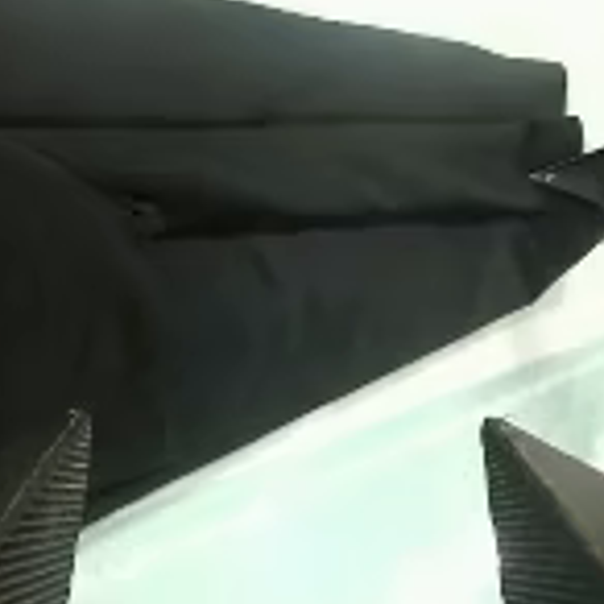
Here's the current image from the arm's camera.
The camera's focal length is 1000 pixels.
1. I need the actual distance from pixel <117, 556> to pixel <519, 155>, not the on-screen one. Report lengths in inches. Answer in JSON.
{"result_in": 13.8}
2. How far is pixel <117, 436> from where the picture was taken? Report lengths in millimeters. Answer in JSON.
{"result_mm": 345}
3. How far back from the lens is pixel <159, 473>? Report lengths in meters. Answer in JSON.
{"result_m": 0.360}
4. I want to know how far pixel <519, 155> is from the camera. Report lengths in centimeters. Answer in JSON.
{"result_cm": 57.8}
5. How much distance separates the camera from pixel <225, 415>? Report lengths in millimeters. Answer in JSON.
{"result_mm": 390}
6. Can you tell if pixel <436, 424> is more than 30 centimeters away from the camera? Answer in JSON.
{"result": true}
